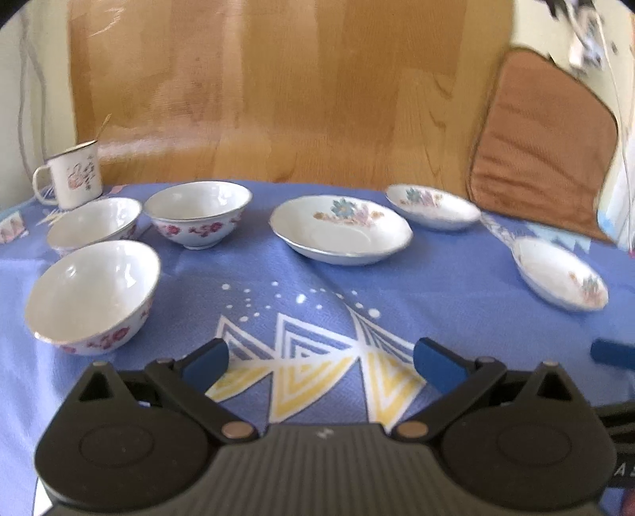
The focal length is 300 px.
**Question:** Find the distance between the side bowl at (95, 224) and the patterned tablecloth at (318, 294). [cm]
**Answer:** Around 21.4 cm.

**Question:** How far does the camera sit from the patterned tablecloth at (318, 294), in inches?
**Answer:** Around 7.2 in.

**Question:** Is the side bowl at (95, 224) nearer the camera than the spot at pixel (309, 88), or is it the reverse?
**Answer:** The side bowl at (95, 224).

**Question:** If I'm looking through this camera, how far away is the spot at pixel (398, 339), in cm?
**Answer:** Around 16.9 cm.

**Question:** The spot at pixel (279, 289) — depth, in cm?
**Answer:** Around 19.4 cm.

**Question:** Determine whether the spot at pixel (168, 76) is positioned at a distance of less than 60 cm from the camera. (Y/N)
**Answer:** Y.

